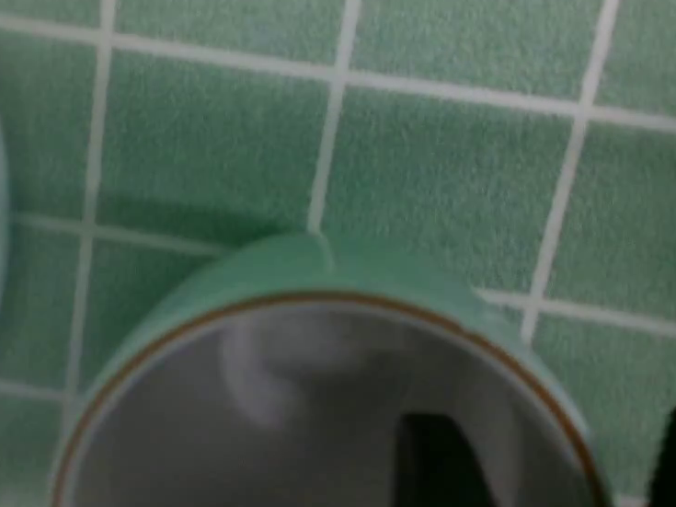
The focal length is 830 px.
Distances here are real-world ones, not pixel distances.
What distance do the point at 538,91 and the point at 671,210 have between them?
0.120ft

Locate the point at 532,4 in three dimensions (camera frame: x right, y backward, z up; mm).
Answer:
(37, -167, 48)

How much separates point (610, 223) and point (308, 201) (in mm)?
62

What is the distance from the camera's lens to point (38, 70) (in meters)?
0.170

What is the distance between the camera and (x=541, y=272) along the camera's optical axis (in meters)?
0.181

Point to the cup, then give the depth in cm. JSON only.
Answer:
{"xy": [294, 428], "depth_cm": 16.8}

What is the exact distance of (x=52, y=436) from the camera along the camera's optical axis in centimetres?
19.0

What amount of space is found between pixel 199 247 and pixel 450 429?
89 millimetres

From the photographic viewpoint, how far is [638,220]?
0.583 feet

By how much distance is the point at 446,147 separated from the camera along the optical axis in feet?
0.571

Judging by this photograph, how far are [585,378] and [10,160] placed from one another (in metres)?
0.132

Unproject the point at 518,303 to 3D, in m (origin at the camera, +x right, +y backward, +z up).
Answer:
(0.038, -0.182, -0.011)

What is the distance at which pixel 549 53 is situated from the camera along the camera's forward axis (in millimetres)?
170

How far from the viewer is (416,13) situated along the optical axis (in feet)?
0.550

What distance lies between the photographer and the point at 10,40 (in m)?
0.168
